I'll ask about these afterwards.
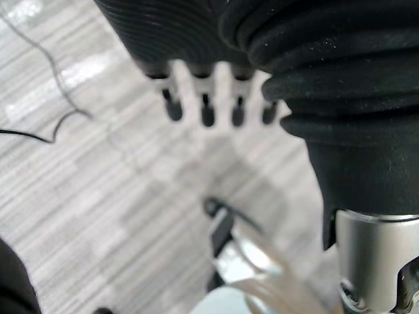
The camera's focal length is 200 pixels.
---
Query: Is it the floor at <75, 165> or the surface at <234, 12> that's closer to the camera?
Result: the surface at <234, 12>
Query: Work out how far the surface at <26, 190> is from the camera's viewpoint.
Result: approx. 56.3 cm
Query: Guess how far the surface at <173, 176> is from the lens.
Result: approx. 58.8 cm
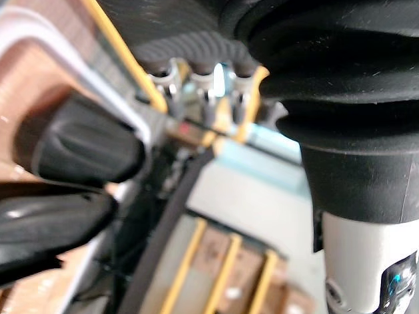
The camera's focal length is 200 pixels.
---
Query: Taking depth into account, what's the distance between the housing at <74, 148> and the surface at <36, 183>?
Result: approx. 7.0 cm
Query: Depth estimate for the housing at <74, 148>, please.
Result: approx. 31.3 cm
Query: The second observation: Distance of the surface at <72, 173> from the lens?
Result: approx. 33.1 cm
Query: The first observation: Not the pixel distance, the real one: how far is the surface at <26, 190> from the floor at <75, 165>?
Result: approx. 14.2 cm
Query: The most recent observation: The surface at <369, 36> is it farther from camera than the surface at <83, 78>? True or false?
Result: false
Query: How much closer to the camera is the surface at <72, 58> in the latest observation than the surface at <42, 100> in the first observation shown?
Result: 32.7 cm
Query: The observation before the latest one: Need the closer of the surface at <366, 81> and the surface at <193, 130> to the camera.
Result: the surface at <366, 81>
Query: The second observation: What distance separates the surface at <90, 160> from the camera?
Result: approx. 35.5 cm
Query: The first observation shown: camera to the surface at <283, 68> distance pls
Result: approx. 6.4 cm
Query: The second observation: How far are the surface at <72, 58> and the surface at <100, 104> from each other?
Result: approx. 7.1 cm
